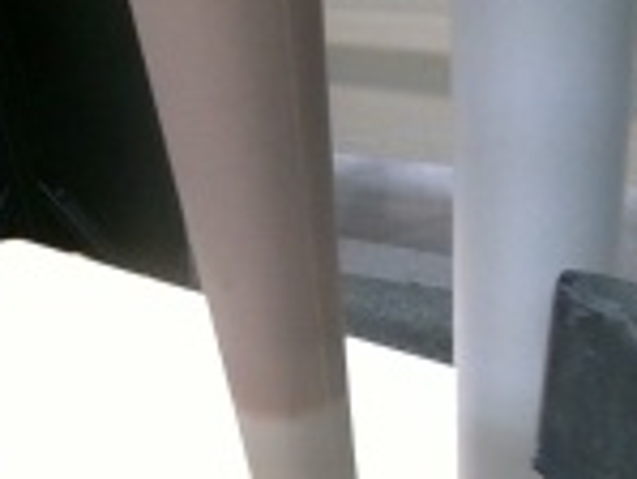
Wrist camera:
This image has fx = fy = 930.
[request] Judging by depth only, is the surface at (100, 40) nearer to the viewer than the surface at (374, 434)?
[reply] No
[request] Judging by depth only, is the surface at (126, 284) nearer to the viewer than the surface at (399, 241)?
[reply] Yes
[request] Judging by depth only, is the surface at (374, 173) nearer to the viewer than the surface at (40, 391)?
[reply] No
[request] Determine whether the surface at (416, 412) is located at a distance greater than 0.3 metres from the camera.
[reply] Yes
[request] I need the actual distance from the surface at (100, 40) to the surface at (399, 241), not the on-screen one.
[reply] Roughly 0.818 metres.
